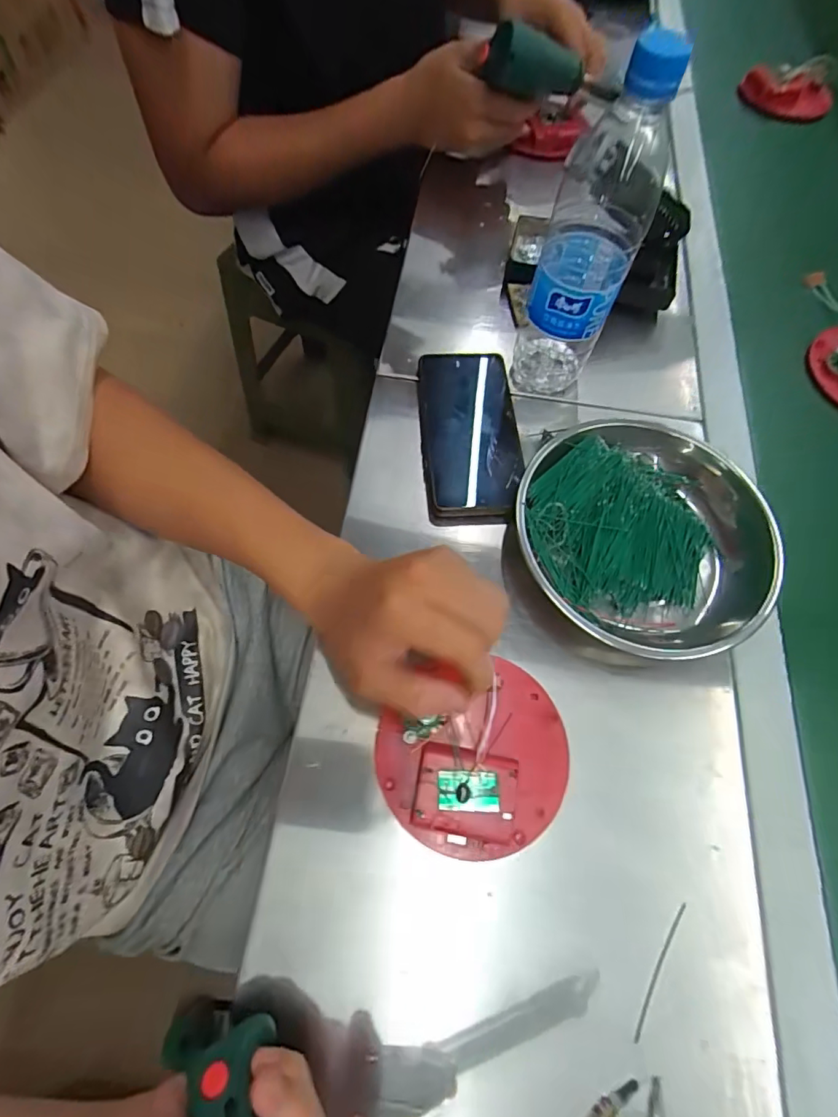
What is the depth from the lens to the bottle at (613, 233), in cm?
35.7
